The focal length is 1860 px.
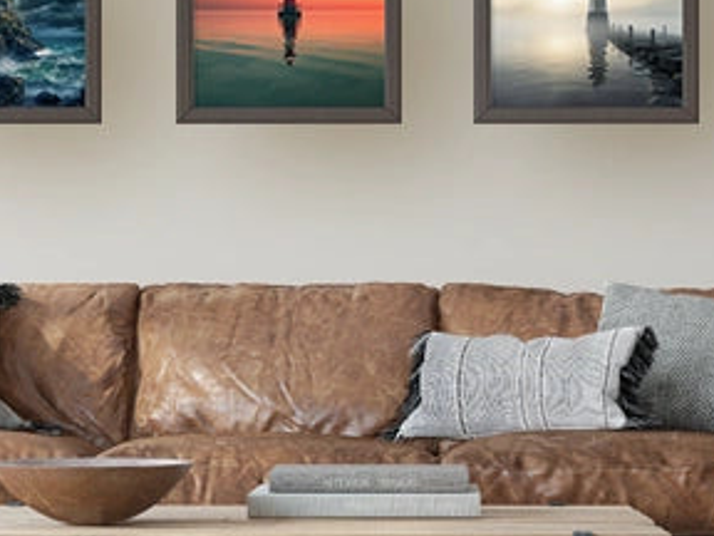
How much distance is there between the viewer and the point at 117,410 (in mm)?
4722

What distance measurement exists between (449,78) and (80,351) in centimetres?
126

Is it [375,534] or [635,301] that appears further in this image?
[635,301]

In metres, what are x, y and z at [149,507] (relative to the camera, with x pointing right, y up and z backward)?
(-0.35, -0.40, -3.16)

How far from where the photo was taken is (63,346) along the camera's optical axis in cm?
474

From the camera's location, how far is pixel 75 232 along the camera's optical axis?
5.15 m

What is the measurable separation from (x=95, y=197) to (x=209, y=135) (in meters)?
0.36

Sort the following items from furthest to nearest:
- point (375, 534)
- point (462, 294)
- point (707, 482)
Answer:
point (462, 294), point (707, 482), point (375, 534)

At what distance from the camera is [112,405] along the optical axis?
4.71 metres

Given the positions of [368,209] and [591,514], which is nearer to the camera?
[591,514]

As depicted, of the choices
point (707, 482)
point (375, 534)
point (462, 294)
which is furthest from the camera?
point (462, 294)

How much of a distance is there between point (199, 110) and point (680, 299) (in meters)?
1.40

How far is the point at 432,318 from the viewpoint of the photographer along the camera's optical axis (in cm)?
475

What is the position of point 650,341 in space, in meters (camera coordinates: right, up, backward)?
(0.69, -0.17, -4.36)

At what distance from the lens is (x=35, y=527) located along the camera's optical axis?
3.08m

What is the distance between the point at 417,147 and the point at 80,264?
981 millimetres

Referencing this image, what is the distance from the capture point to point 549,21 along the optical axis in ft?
16.4

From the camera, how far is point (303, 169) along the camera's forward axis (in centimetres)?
514

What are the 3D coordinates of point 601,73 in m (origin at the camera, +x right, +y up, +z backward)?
(0.66, 0.52, -4.97)

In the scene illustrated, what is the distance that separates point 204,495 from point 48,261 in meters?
1.32

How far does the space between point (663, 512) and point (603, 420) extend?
1.13 feet

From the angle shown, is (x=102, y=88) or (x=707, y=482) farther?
(x=102, y=88)

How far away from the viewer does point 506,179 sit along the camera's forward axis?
16.8 feet
